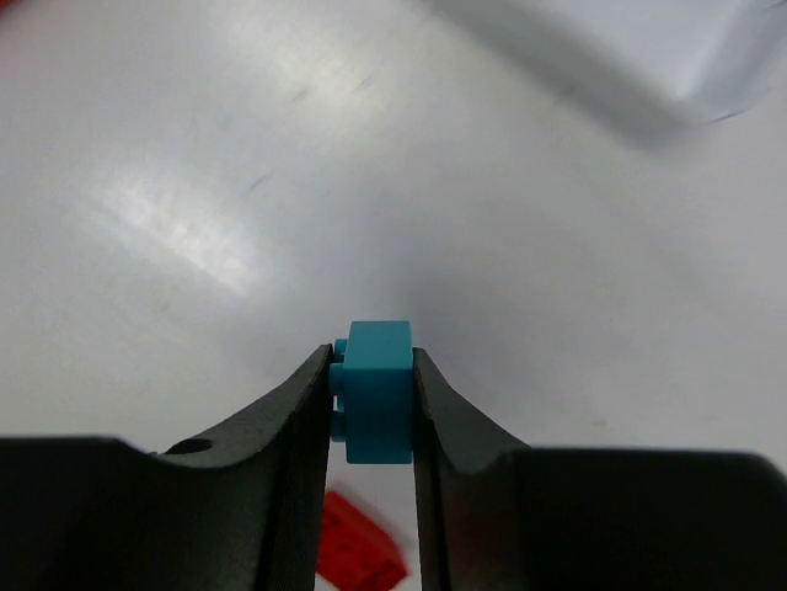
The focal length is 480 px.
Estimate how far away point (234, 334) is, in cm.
22.8
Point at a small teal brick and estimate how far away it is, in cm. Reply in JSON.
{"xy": [378, 393], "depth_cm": 12.3}
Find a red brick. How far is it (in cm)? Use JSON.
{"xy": [363, 557], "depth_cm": 24.2}
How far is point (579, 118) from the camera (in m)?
0.220
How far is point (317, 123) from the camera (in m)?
0.210
